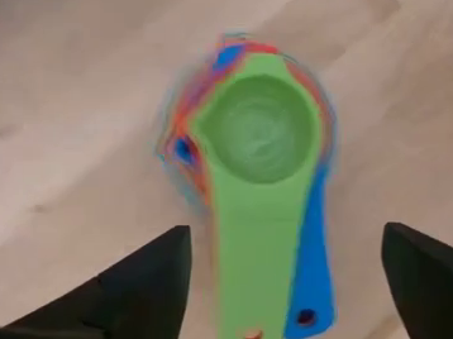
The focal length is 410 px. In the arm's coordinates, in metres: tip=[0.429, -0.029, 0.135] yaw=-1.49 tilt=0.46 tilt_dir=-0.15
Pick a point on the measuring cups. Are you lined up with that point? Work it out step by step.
Measuring cups: pixel (256, 170)
Spot straight below the gripper: (256, 233)
Error right in the picture ≈ 0.001 m
Error up in the picture ≈ 0.027 m
Picture right, in the arm's axes = (cos(yaw), sin(yaw)) = (cos(-1.49), sin(-1.49)) = (0.081, -0.997)
Picture up, in the arm's axes = (-sin(yaw), cos(yaw)) = (0.997, 0.081)
Move = error right · picture right + error up · picture up = 0.001 · (0.081, -0.997) + 0.027 · (0.997, 0.081) = (0.027, 0.001) m
New position = tip + move = (0.429, -0.029) + (0.027, 0.001) = (0.456, -0.028) m
Length of the move = √(0.027² + 0.001²) = 0.027 m
Lined up (within 0.02 m)? 0.027 ≥ 0.02, so no
